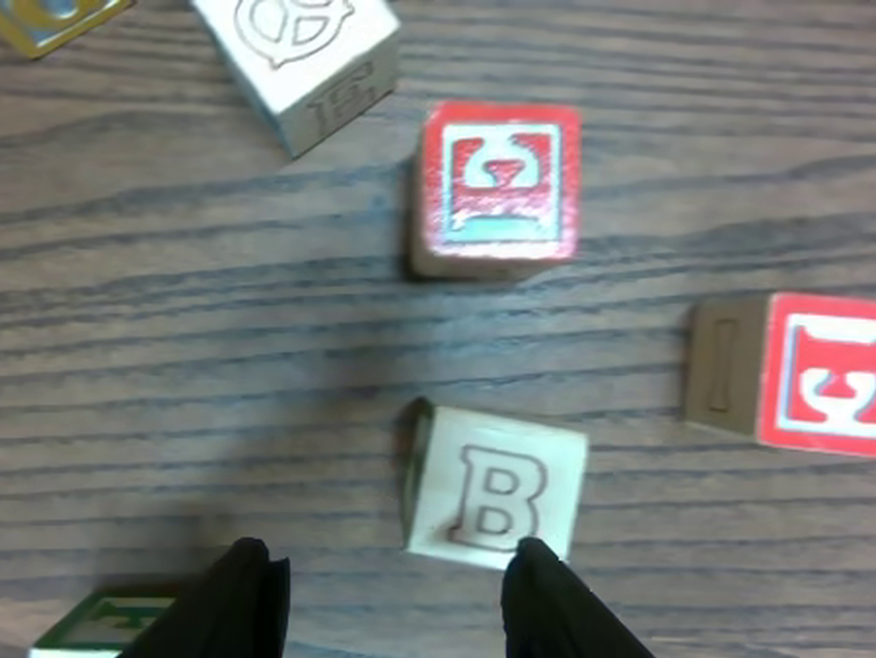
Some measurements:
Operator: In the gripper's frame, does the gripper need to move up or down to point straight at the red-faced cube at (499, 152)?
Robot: up
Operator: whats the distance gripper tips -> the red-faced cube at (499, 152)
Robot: roughly 0.080 meters
